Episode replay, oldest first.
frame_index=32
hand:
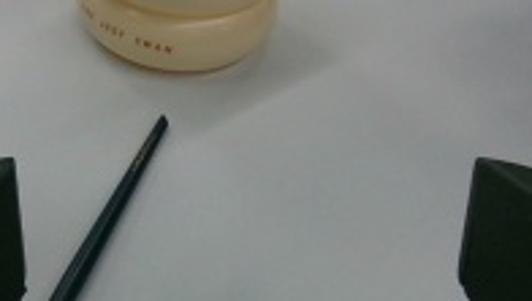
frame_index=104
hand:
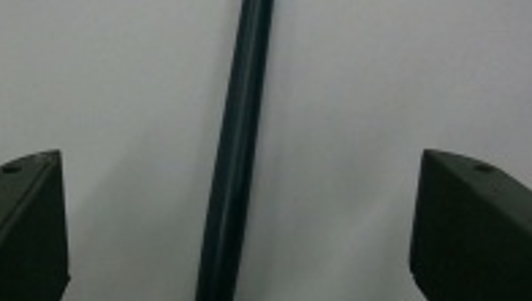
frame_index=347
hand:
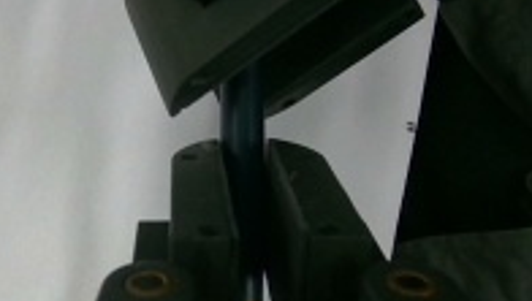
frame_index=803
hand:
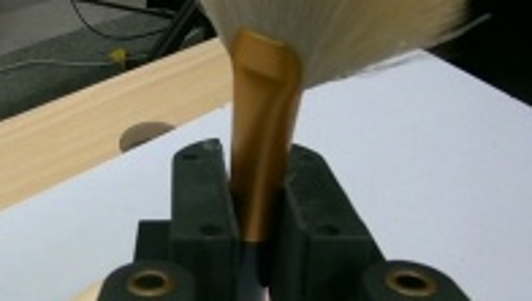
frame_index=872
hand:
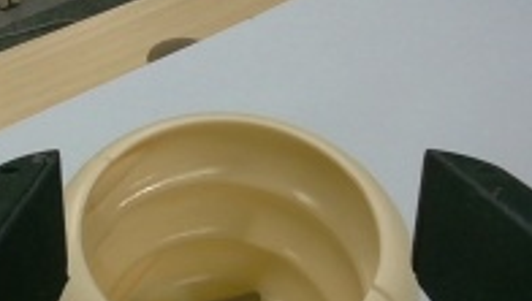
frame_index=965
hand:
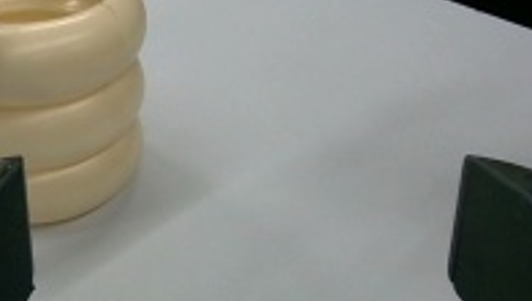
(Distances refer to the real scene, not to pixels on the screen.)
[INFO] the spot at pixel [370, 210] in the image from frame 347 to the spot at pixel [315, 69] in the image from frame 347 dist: 82mm.
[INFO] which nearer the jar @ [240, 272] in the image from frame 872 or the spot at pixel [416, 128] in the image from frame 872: The jar @ [240, 272] in the image from frame 872.
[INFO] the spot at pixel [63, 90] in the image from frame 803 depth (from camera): 1505mm.
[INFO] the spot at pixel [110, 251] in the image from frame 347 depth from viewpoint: 152mm.
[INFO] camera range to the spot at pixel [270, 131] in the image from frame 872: 180mm.
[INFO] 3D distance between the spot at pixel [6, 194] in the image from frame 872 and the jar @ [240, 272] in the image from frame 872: 145mm.
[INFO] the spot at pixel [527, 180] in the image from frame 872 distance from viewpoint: 319mm.
